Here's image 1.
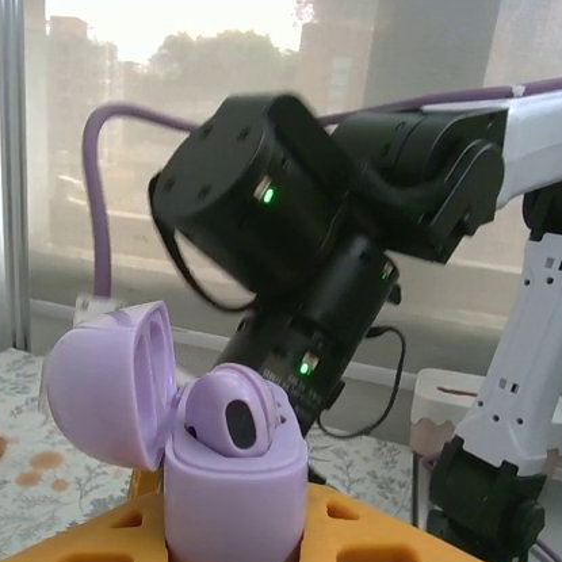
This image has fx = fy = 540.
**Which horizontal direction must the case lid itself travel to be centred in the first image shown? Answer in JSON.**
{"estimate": "right"}

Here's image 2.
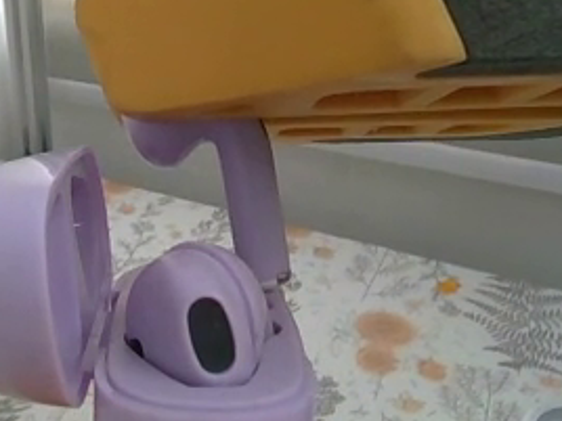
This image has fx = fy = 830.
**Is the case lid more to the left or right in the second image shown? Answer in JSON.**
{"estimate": "left"}

